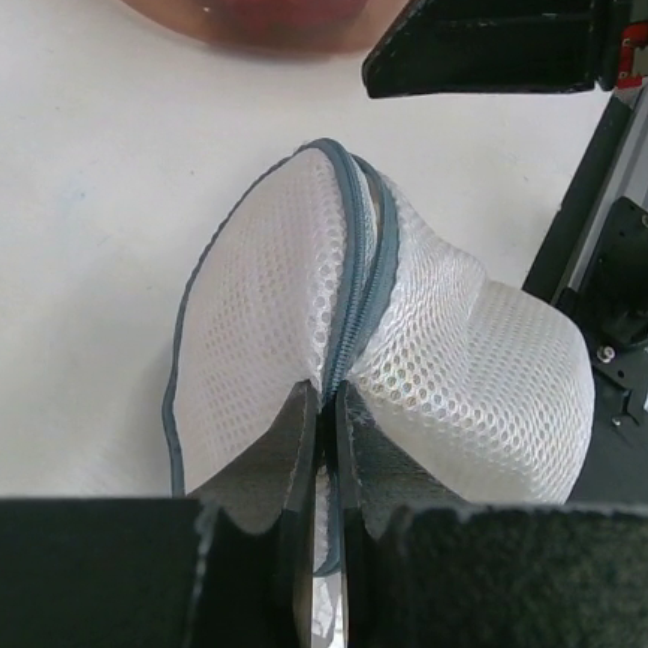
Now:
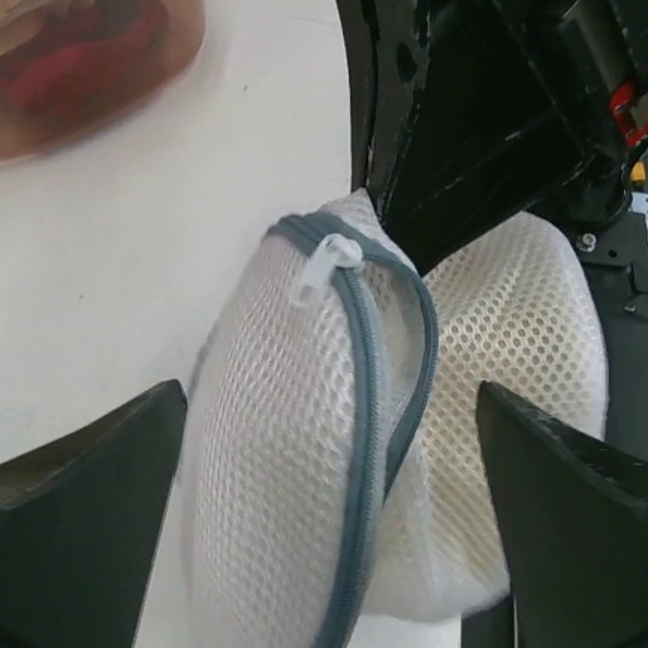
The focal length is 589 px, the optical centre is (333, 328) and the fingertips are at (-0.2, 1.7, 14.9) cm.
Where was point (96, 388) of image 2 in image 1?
[169, 246]
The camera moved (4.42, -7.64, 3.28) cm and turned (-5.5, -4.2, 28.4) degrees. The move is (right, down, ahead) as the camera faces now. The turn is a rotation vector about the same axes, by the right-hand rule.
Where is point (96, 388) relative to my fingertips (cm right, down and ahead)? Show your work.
In image 1: (169, 246)
Lens distortion: small
With the camera's turn undone = (169, 246) rotated by (5.5, 4.2, -28.4) degrees = (179, 269)
Parallax in y = 269 - 388 = -119 px
Pixels from centre = 269 - 328 = -59 px
Depth = (focal length * move down - pixels from centre * move ahead) / parallax = (589 * (-7.64) - (-59) * 3.28) / (-119) = (-4499.96 - (-193.52)) / (-119) = -4306.44 / (-119) = 36.2 cm
Right of the camera = (x - centre x) * depth / focal length = (96 - 333) * 36.2 / 589 = -14.6 cm
Down from the camera = (y - centre y) * depth / focal length = (388 - 328) * 36.2 / 589 = 3.7 cm
Offset = (right, down, depth) - fingertips = (-14.6, 3.7, 36.2) - (-0.2, 1.7, 14.9) = (-14.4, 2.0, 21.3) cm
Between the fingers? no
